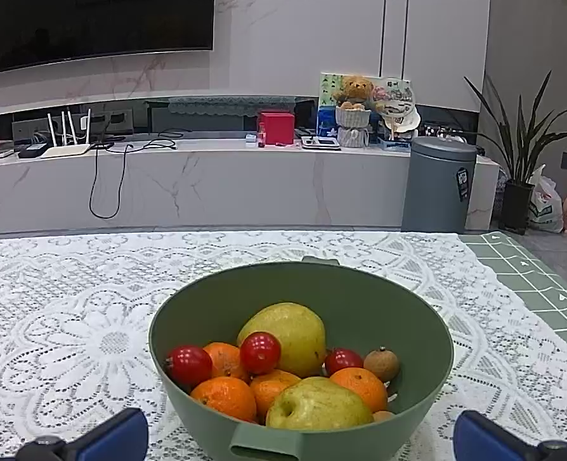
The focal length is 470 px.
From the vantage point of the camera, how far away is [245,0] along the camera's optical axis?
1.817 meters

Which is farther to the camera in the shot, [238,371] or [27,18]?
[27,18]

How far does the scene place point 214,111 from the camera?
79.49 inches

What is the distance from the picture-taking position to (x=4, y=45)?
1.702 m

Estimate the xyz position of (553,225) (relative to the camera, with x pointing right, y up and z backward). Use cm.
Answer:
(127.1, 6.2, -199.4)

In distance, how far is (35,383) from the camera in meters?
0.351

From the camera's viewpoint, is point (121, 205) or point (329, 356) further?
point (121, 205)

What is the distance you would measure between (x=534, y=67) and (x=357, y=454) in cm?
228.3

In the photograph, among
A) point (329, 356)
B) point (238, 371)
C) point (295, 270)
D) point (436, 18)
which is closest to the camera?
point (238, 371)

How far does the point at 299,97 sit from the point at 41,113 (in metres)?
1.152

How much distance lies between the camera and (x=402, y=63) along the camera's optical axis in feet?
6.423

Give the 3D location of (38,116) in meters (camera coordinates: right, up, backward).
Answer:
(-1.101, 0.549, -1.914)

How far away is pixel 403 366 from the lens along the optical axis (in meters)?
0.338

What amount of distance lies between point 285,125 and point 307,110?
0.192 metres

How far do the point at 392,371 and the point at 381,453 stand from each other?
0.101 meters

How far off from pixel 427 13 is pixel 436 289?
1764mm

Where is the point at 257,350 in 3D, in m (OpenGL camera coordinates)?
(-0.018, -0.080, -0.313)

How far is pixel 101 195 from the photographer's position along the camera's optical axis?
179.8cm

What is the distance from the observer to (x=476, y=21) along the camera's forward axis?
1.895 m

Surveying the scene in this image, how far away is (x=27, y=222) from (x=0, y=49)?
78.9cm

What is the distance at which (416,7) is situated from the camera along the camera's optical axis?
6.144 feet

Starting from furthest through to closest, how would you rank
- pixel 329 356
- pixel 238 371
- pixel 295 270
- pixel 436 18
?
pixel 436 18, pixel 295 270, pixel 329 356, pixel 238 371
